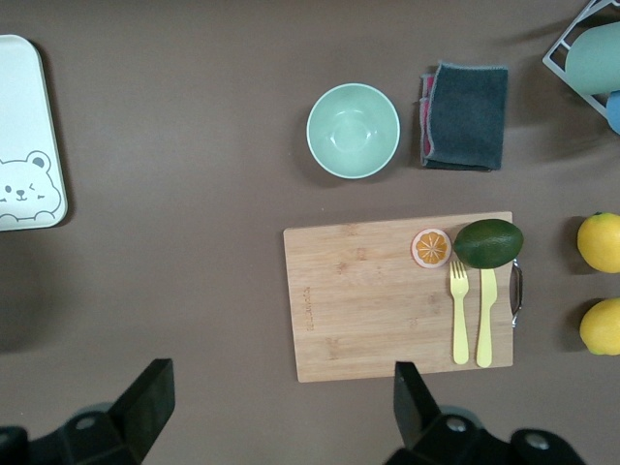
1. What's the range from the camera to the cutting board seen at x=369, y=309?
55.7 cm
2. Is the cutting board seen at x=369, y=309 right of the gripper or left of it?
right
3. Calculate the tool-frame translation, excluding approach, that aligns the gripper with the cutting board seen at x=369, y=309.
9.9 cm right, then 9.7 cm down
